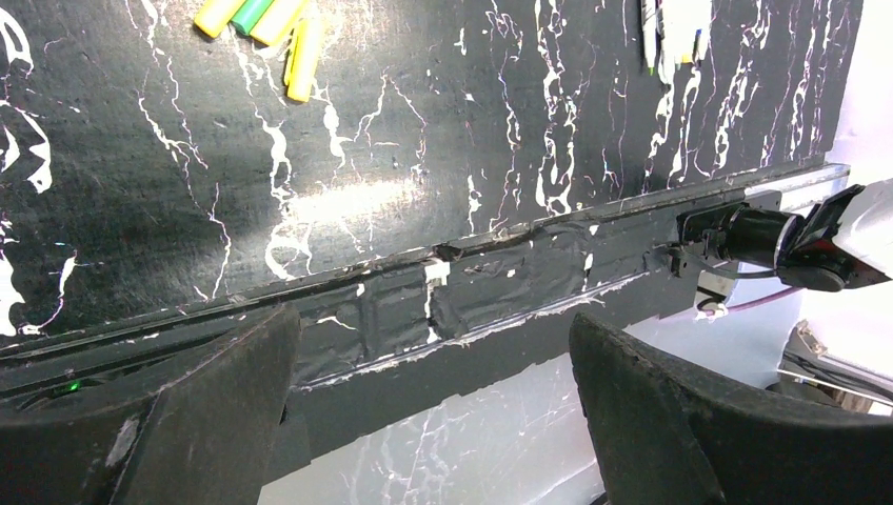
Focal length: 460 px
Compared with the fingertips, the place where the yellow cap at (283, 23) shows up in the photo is higher.
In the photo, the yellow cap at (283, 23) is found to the left of the gripper.
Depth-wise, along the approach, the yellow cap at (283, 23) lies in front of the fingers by 154 millimetres.
